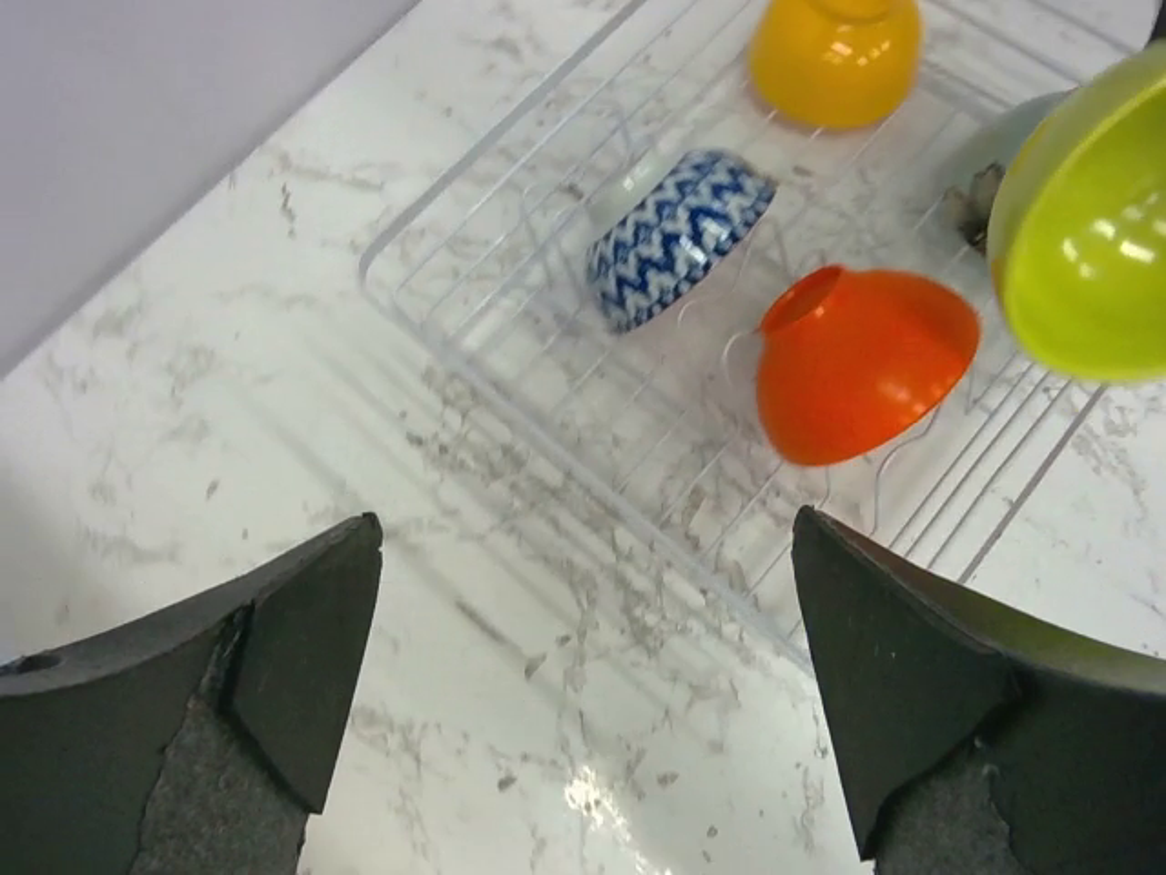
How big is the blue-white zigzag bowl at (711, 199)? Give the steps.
Physical size ~ 10.0 cm
Edge pixels: (599, 307), (748, 164)
Size in pixels = sqrt((748 - 599)**2 + (307 - 164)**2) = 207 px
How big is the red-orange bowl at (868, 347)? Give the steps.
Physical size ~ 8.7 cm
Edge pixels: (761, 364), (965, 371)
Size in pixels = sqrt((965 - 761)**2 + (371 - 364)**2) = 204 px
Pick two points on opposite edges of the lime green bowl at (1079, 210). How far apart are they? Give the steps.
Physical size ~ 8.8 cm
Edge pixels: (1076, 92), (1076, 376)
Size in pixels = 376 - 92 = 284 px
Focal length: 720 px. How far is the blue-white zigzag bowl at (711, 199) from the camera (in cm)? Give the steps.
Depth = focal length * physical size / size in pixels = 720 * 10.0 / 207 = 34.8 cm
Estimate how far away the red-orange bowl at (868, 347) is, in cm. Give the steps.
Depth = focal length * physical size / size in pixels = 720 * 8.7 / 204 = 30.7 cm
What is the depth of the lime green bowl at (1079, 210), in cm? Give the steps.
Depth = focal length * physical size / size in pixels = 720 * 8.8 / 284 = 22.3 cm
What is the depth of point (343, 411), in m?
0.448
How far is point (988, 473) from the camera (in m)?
0.409
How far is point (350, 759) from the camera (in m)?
0.388
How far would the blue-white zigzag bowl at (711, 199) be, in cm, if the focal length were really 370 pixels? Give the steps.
Depth = focal length * physical size / size in pixels = 370 * 10.0 / 207 = 17.9 cm
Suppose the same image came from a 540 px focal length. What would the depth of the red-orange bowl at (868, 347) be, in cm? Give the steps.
Depth = focal length * physical size / size in pixels = 540 * 8.7 / 204 = 23.0 cm
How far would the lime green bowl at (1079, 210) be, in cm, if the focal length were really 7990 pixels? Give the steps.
Depth = focal length * physical size / size in pixels = 7990 * 8.8 / 284 = 247.6 cm
